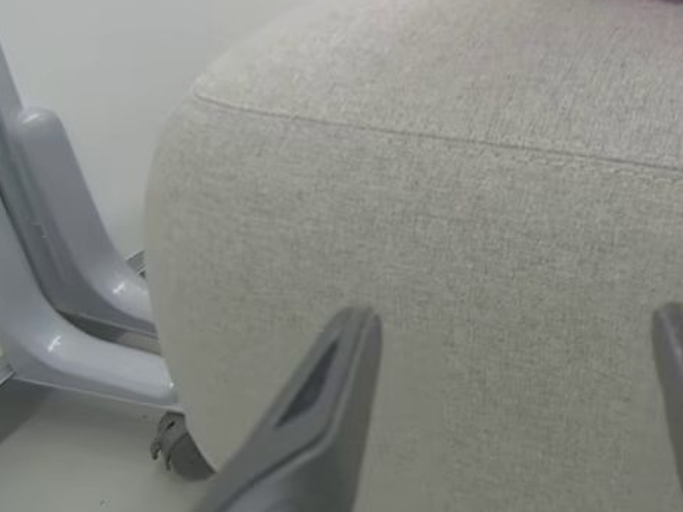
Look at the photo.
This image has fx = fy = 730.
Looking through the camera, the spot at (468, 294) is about 28 cm away.
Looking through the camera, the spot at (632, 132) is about 25 cm away.
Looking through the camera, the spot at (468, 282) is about 28 cm away.
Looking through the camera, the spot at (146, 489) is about 61 cm away.
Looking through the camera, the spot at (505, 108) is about 28 cm away.
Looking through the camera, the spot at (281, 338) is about 34 cm away.
